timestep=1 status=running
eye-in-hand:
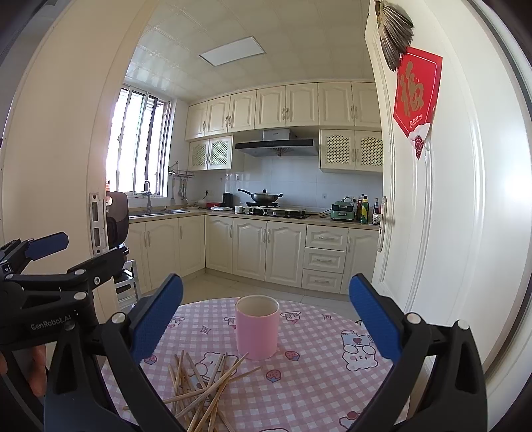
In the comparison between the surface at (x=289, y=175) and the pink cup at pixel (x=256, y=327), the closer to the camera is the pink cup at pixel (x=256, y=327).
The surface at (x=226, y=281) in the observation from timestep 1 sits 7.3 ft from the camera.
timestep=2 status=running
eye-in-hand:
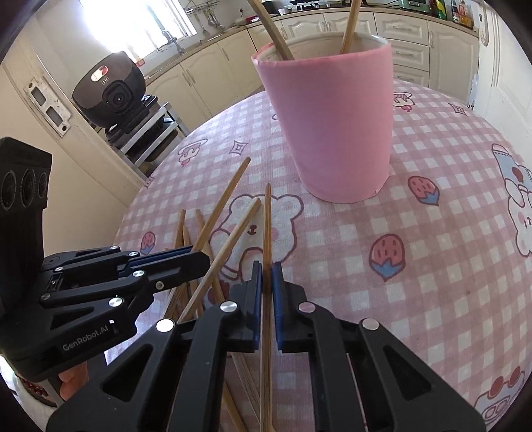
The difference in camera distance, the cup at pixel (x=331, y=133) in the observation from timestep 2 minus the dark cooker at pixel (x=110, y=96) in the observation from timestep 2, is -1.3 ft.
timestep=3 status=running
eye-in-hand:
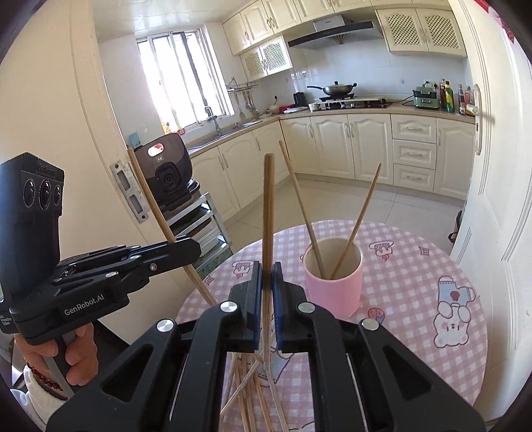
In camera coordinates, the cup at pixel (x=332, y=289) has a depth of 0.7 ft.
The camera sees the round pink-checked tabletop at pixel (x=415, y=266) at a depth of 1.0 ft.
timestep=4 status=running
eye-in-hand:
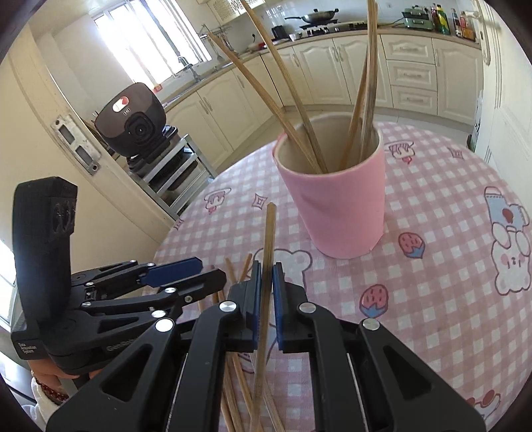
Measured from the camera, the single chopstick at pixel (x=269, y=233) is 0.4 ft away.
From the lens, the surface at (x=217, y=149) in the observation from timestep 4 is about 5.3 ft away.
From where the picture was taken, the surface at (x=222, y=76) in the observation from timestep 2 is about 4.7 ft away.
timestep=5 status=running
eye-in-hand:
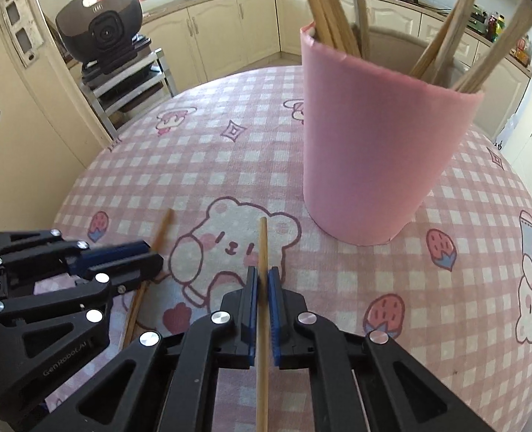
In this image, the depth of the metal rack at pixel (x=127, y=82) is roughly 1.9 ft.
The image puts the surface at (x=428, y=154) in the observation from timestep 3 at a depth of 3.9 ft.
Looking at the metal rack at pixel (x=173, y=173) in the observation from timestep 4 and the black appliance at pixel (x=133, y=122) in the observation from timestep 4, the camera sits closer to the black appliance.
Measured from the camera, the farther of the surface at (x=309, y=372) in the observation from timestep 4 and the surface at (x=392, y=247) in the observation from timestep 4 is the surface at (x=392, y=247) in the observation from timestep 4.
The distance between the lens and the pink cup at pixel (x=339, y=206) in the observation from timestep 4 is 0.4 ft.
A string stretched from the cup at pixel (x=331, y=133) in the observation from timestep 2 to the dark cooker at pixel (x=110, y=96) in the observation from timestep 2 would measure 2.6 ft.
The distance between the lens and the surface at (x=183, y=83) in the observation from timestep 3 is 5.9 ft.
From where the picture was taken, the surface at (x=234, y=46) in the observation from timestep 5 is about 4.6 ft away.
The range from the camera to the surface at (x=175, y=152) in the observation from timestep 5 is 0.6 ft.
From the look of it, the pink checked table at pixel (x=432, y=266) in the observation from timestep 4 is 0.4 ft from the camera.
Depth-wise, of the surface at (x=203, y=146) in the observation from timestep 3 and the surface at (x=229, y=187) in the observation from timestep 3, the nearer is the surface at (x=203, y=146) in the observation from timestep 3.
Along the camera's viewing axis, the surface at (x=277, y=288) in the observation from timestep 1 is 6.7 ft out.
